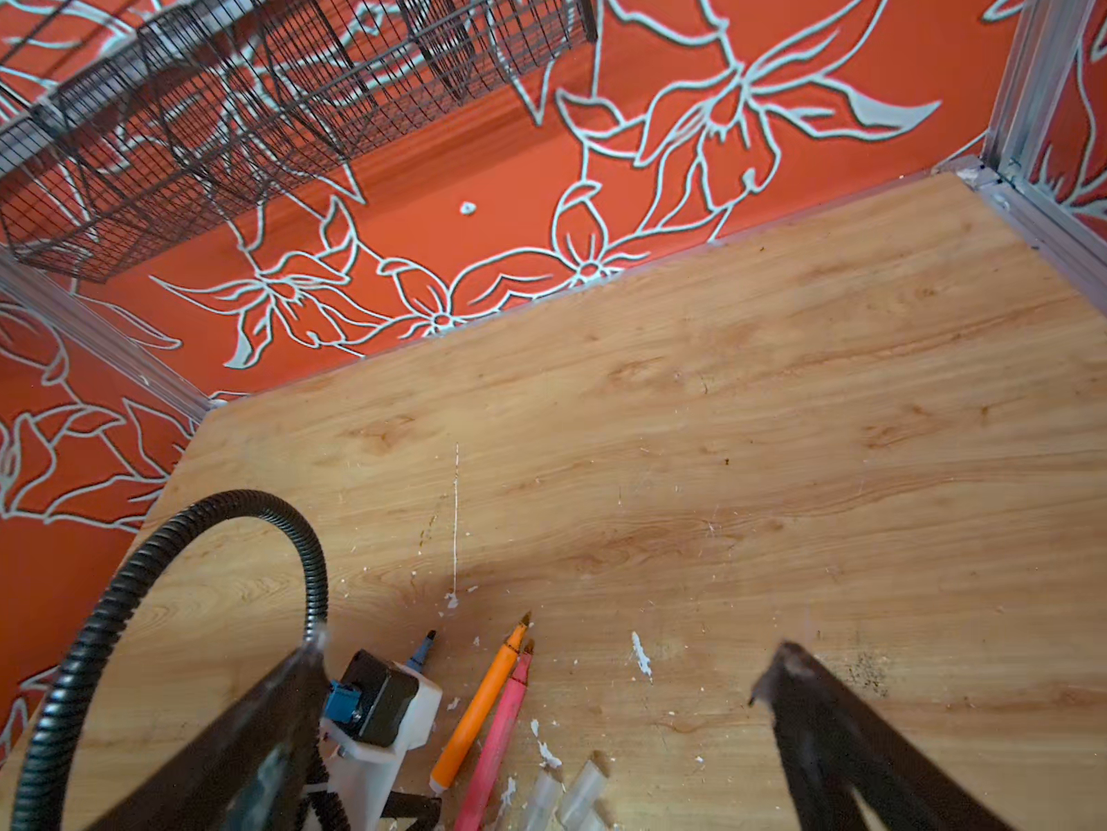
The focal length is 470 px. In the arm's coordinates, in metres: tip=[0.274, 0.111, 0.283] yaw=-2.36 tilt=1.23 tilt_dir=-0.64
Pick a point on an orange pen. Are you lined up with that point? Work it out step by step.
Orange pen: at (476, 714)
Where the gripper would land if it went straight down: (727, 785)
Offset right in the picture ≈ -0.169 m
Offset up in the picture ≈ 0.047 m
Picture right, in the arm's axes = (cos(yaw), sin(yaw)) = (cos(-2.36), sin(-2.36)) = (-0.710, -0.704)
Picture up, in the arm's axes = (-sin(yaw), cos(yaw)) = (0.704, -0.710)
Move = offset right × picture right + offset up × picture up = -0.169 × (-0.710, -0.704) + 0.047 × (0.704, -0.710) = (0.153, 0.086) m
Target = tip + move = (0.274, 0.111) + (0.153, 0.086) = (0.427, 0.197) m
Length of the move = √(0.153² + 0.086²) = 0.176 m
Lined up (within 0.02 m)? 0.176 ≥ 0.02, so no
